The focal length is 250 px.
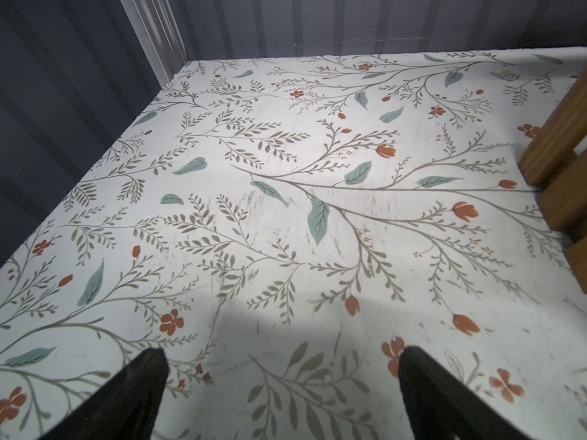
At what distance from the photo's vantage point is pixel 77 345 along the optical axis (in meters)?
0.140

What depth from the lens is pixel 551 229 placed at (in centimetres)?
16.2

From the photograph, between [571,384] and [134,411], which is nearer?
[134,411]

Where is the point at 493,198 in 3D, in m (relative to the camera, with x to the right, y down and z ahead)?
(0.137, -0.014, 0.179)

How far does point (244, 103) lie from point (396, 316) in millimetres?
250

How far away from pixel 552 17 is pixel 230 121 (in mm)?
384

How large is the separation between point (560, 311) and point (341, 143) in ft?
0.557

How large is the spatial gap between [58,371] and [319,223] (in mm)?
178

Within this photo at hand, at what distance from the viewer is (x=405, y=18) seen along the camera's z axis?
32.4 cm

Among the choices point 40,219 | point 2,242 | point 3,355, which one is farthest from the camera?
point 40,219

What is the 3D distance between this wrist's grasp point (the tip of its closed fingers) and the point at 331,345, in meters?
0.047

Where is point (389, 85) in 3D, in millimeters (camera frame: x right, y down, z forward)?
(102, -135, 273)

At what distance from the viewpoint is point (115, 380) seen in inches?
2.81

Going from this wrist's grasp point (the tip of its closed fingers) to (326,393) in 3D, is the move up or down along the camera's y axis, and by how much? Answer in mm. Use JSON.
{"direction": "down", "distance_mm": 28}

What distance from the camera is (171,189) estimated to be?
0.210 metres

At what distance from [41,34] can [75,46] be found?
0.033m

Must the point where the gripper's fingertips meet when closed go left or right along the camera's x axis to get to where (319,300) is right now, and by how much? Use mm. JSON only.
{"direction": "right", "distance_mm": 21}

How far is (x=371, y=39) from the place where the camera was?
1.134 ft

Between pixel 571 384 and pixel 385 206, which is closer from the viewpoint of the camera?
pixel 571 384

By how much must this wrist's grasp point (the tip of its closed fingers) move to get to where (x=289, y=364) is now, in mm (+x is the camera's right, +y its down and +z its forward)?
(4, 20, 34)

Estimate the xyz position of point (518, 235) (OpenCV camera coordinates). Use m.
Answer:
(0.139, 0.009, 0.162)

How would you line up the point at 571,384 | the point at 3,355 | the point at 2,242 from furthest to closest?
the point at 2,242 > the point at 3,355 > the point at 571,384

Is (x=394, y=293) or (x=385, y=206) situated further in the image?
(x=385, y=206)

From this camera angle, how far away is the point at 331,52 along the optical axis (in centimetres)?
36.5

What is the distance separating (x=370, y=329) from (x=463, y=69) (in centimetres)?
28.8

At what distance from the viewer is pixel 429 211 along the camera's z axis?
0.177 m

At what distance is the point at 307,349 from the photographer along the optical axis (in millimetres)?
132
